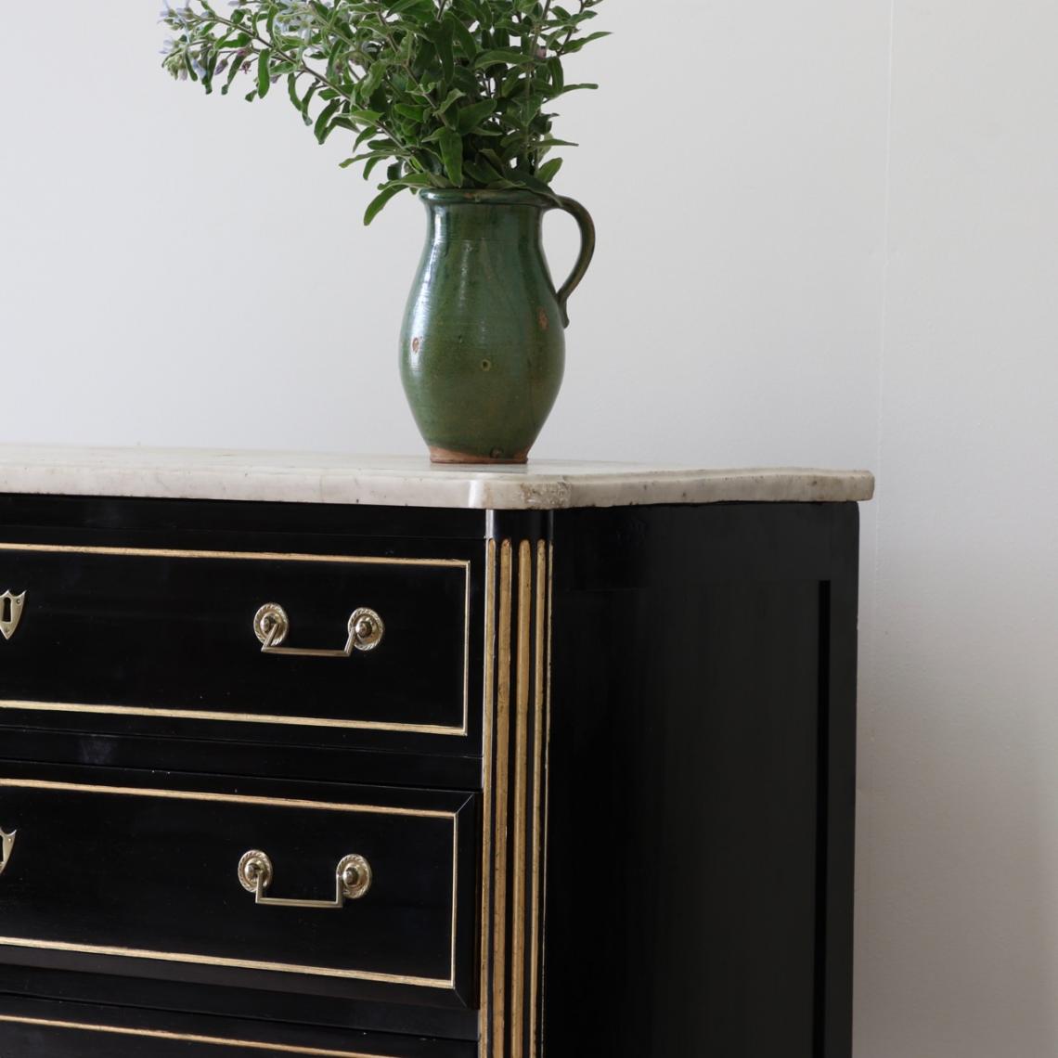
In this picture, how far from the camera is the pitcher handle at (584,255)? In m, please. Its depth is about 2.04 meters.
Does the camera see the spot at pixel (272,148) from a shorter distance than the green ceramic vase at (485,324)? No
quick q: the spot at pixel (1049,677) farther from cam than the pitcher rim at (485,197)? Yes
From the camera's point of view, is the spot at pixel (572,594) more than 3 meters away? No
What's the range from the camera to the spot at pixel (698,225)? In m, please. It's roughly 2.35 meters from the lens.
